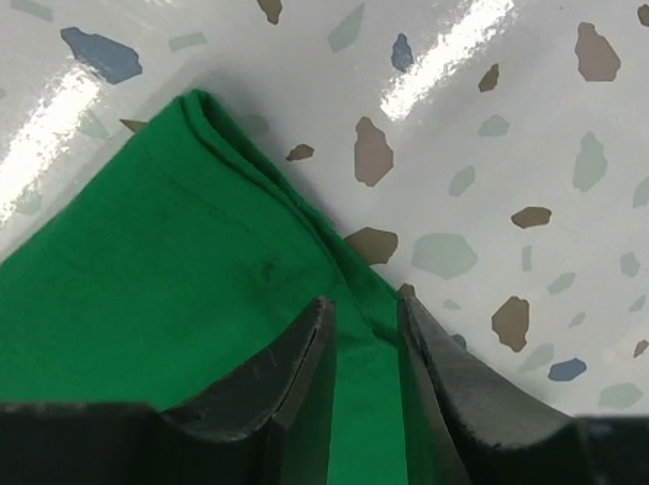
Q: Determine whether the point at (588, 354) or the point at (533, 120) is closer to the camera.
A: The point at (533, 120)
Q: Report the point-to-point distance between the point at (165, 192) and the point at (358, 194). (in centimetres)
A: 6.0 cm
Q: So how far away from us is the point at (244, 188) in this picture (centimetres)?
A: 17.9 cm
